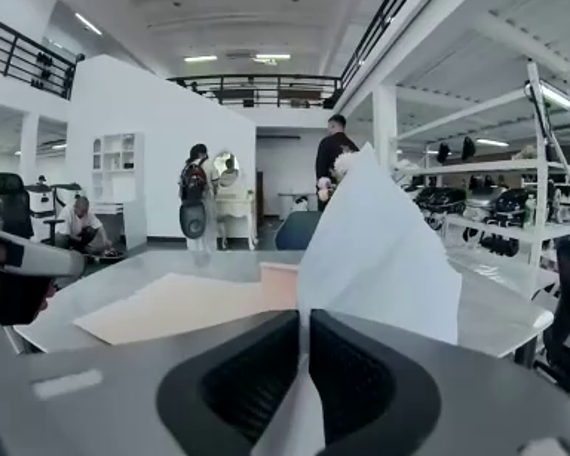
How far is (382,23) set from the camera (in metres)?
2.369

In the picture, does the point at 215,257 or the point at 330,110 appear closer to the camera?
the point at 215,257

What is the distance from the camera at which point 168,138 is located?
3.503m

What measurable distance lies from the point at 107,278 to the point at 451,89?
4583mm

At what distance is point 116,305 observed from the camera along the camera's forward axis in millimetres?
443

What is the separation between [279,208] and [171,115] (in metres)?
3.518

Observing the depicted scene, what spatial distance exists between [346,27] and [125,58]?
6599 mm

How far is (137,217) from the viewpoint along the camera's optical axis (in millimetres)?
3547

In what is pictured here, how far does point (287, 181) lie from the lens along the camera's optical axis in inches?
232.31

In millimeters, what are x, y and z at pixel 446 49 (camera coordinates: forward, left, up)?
(1744, -1883, 2078)

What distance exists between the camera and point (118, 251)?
3027 mm

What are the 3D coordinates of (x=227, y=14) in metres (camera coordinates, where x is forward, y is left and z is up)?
(4.716, 1.828, 6.051)

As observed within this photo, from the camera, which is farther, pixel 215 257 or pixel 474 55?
pixel 474 55

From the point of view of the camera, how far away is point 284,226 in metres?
1.535

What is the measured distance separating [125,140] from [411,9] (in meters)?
4.490

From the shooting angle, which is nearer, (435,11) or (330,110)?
(435,11)

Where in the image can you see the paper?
(374,253)

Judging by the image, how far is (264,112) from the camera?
4727 millimetres
